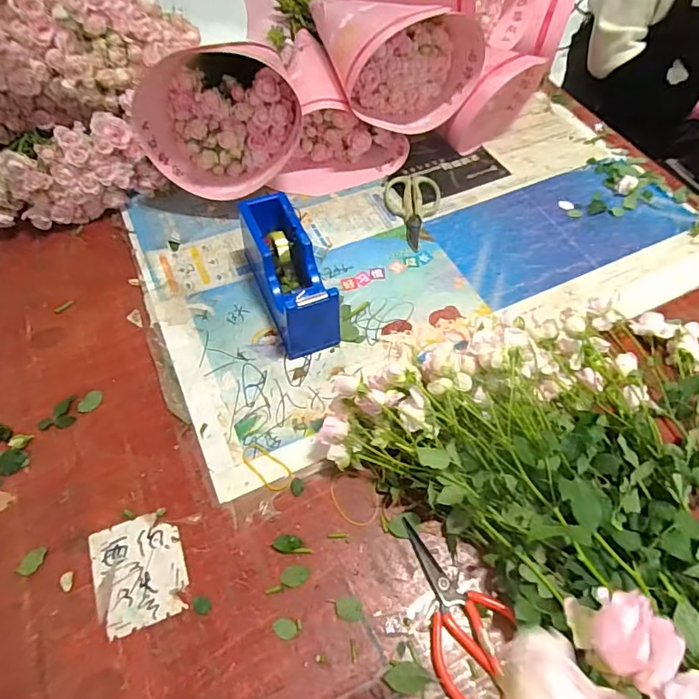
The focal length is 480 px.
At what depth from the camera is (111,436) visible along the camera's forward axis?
580mm

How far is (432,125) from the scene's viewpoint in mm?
854

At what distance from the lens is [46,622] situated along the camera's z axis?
48.2cm

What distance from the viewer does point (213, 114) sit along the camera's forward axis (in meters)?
0.713

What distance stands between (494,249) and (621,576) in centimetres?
48.9

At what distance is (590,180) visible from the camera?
86.6 cm

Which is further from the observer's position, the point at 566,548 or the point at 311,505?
the point at 311,505

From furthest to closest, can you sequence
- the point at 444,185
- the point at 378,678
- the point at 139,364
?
the point at 444,185 > the point at 139,364 > the point at 378,678

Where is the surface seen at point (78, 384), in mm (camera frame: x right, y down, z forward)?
(-347, 45, 618)

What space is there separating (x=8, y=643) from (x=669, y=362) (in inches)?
32.41

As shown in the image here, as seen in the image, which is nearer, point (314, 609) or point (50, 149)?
point (314, 609)

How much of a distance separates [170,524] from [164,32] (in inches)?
28.52

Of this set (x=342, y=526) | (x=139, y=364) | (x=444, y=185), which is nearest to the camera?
(x=342, y=526)

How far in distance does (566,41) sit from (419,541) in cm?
126.8

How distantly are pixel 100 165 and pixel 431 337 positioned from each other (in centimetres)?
54.9

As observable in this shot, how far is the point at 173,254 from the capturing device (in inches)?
29.12

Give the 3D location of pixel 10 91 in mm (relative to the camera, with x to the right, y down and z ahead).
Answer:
(-488, -372, 695)

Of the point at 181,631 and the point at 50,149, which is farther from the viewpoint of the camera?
the point at 50,149

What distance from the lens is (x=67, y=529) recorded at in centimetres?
52.7

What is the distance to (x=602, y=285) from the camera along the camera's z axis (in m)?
0.725

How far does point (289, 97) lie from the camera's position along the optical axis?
706 mm

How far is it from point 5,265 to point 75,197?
150 millimetres

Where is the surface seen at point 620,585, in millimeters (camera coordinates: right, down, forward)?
(254, 221, 452)
